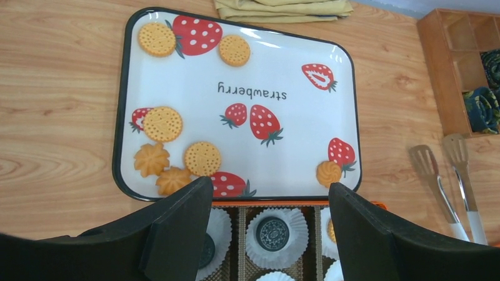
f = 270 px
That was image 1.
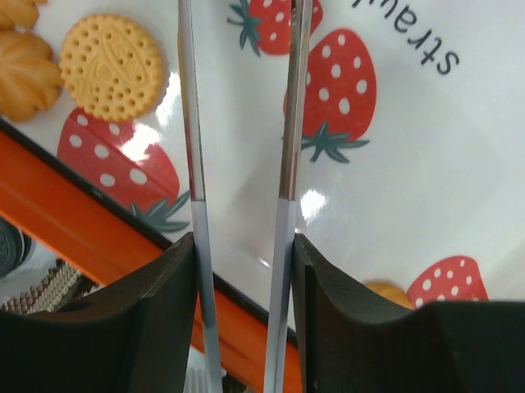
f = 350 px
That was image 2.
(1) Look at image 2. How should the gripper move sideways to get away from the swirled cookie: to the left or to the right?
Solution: Right
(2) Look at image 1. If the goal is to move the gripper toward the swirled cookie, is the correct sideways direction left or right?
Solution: Right
